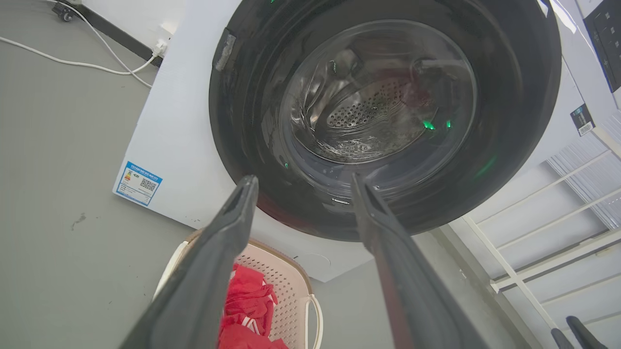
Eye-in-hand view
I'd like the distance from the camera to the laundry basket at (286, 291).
The laundry basket at (286, 291) sits about 58.0 cm away.

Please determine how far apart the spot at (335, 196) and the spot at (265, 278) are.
Close to 29.2 cm.

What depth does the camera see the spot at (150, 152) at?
Looks like 44.9 cm.

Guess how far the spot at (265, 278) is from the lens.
It's 58.9 cm away.

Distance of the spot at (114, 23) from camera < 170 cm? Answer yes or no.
yes

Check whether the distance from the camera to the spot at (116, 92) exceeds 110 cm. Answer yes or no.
no

